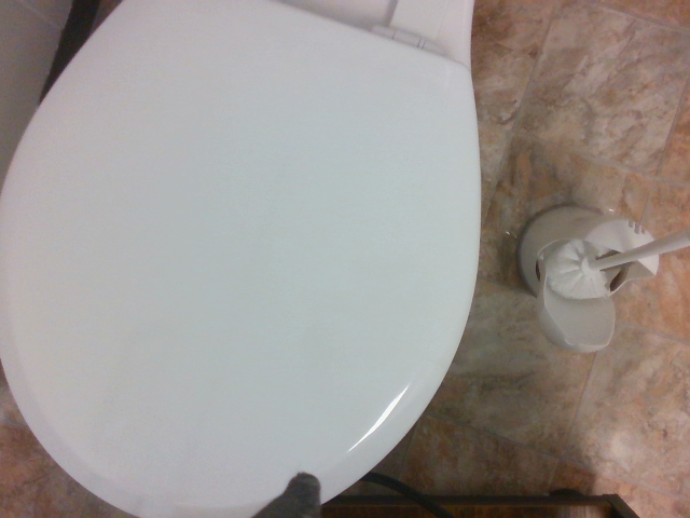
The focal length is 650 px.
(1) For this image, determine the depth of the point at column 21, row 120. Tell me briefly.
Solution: The point at column 21, row 120 has a depth from the camera of 32.4 in.
